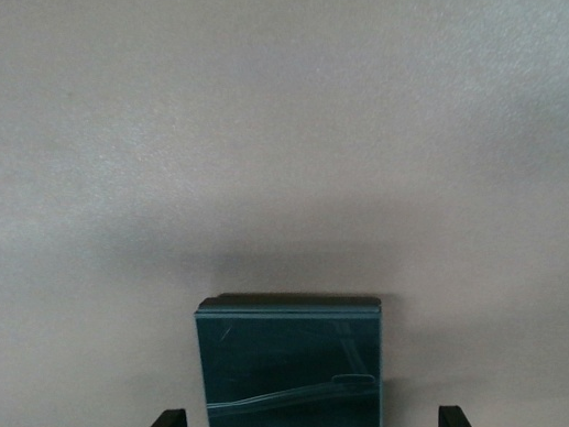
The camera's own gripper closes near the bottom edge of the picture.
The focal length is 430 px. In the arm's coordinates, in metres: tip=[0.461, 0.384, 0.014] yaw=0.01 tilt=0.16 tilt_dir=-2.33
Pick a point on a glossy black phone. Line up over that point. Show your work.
Glossy black phone: at (290, 391)
Going straight down, the gripper lands at: (313, 415)
Offset right in the image ≈ -0.007 m
Offset up in the image ≈ 0.014 m
Image right, in the arm's axes = (cos(yaw), sin(yaw)) = (cos(0.01), sin(0.01)) = (1.000, 0.010)
Image up, in the arm's axes = (-sin(yaw), cos(yaw)) = (-0.010, 1.000)
Move = offset right * image right + offset up * image up = -0.007 * (1.000, 0.010) + 0.014 * (-0.010, 1.000) = (-0.007, 0.014) m
Goal = tip + move = (0.461, 0.384) + (-0.007, 0.014) = (0.454, 0.398) m
Distance to move = sqrt((-0.007)^2 + 0.014^2) = 0.016 m
Lined up to begin with (within 0.02 m)? 0.016 < 0.02, so yes
